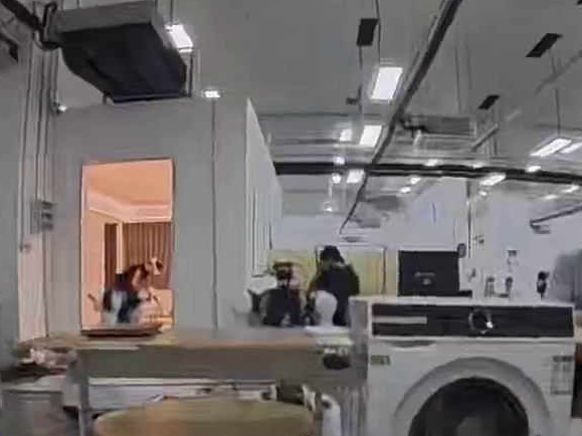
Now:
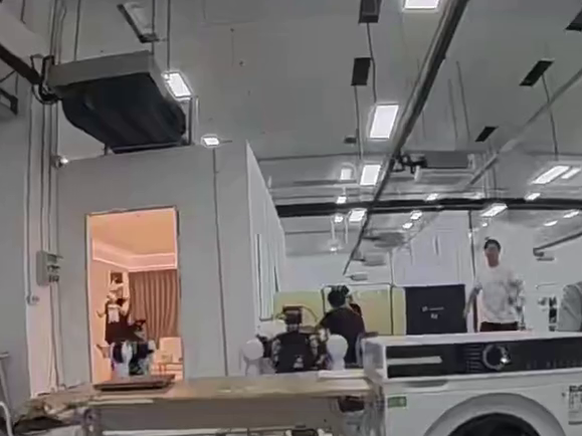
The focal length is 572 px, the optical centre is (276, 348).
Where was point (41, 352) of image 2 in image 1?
[32, 299]
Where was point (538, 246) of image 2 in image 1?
[535, 219]
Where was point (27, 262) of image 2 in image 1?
[21, 209]
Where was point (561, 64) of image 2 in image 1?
[569, 38]
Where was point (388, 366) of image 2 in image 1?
[373, 324]
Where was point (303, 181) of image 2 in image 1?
[302, 139]
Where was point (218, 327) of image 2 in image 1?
[210, 280]
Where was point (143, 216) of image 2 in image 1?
[139, 167]
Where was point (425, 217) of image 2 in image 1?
[423, 182]
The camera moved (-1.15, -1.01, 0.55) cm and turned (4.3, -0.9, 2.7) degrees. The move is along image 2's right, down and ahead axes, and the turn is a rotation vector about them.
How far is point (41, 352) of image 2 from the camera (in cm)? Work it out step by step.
In image 1: (32, 299)
Lens distortion: too large to triangulate
Estimated depth ≈ 594.1 cm
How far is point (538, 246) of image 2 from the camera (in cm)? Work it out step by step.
In image 1: (535, 219)
Lens distortion: too large to triangulate
Estimated depth ≈ 799.0 cm
